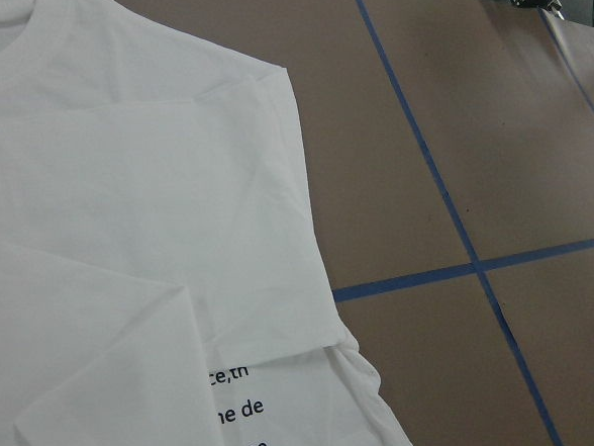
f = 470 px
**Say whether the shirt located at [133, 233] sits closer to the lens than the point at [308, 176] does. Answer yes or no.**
Yes

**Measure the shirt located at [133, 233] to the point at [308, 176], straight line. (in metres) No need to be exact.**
0.15 metres

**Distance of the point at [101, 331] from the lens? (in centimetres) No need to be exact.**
26 centimetres

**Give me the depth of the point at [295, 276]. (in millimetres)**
336 millimetres

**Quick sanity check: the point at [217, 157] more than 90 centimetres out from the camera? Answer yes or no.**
No

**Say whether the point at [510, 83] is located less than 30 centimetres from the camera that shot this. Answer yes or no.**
No

